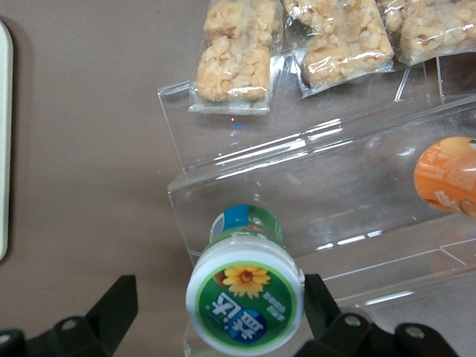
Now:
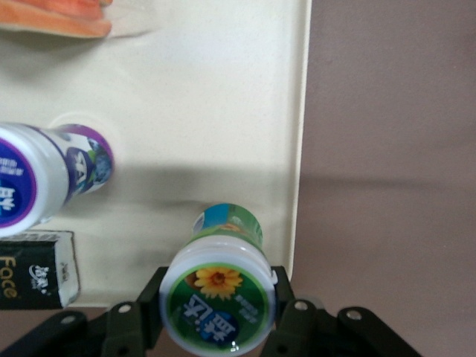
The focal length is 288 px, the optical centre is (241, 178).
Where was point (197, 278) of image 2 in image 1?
moved
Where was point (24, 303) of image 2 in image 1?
out of view
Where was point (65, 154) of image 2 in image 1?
out of view
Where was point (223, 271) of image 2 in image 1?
moved
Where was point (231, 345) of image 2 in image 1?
moved
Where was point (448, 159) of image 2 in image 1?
[129, 180]
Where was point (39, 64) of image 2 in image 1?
out of view
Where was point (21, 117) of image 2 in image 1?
out of view
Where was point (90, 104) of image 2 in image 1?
out of view
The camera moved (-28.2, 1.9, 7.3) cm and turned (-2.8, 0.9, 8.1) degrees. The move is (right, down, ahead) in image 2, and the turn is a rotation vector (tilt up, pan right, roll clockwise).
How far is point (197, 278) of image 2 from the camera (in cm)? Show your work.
Same point in image 1: it moved, so can't triangulate
Depth: about 12.6 cm
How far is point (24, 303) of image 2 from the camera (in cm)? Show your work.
Same point in image 1: out of view, so can't triangulate
Depth: about 20.6 cm
